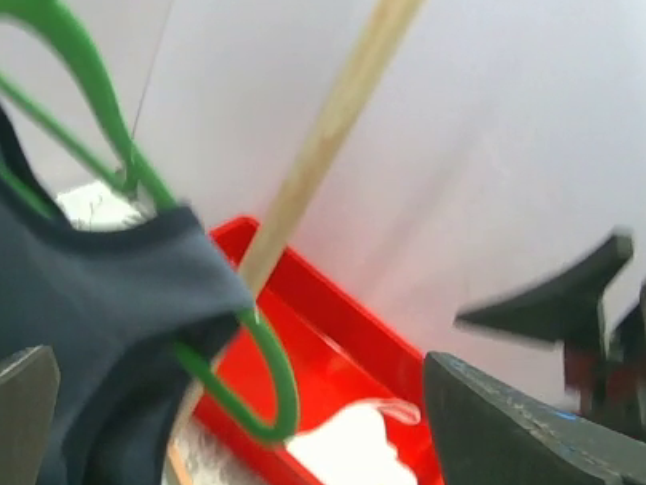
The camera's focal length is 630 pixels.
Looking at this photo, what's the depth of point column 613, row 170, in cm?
69.9 cm

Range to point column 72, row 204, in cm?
89.9 cm

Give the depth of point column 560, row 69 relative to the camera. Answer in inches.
27.3 in

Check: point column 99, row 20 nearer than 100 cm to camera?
yes

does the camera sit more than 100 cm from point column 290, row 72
no

